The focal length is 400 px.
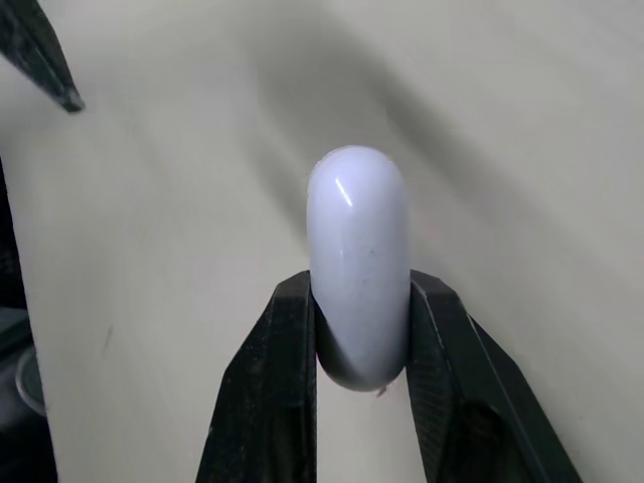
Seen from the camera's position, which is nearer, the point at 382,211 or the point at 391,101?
the point at 382,211

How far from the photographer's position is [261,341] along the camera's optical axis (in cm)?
6.7

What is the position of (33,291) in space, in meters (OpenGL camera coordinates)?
(-0.179, -0.029, -0.239)

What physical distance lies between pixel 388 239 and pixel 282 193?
0.540 feet

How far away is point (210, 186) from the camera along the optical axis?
0.790ft

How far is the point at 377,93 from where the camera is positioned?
0.24 meters

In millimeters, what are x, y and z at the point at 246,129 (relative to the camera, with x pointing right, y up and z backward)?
(-50, 74, -252)

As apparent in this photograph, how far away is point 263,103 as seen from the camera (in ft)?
0.84

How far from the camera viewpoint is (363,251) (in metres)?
0.07

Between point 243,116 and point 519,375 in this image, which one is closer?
point 519,375

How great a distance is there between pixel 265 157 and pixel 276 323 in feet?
0.61

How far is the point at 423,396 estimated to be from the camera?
0.07 metres

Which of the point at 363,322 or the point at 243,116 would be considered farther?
the point at 243,116

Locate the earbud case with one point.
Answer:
(359, 273)

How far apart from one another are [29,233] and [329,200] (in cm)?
26.7

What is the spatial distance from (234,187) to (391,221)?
0.591ft

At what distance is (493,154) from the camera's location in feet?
0.70

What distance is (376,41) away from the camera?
0.845 feet
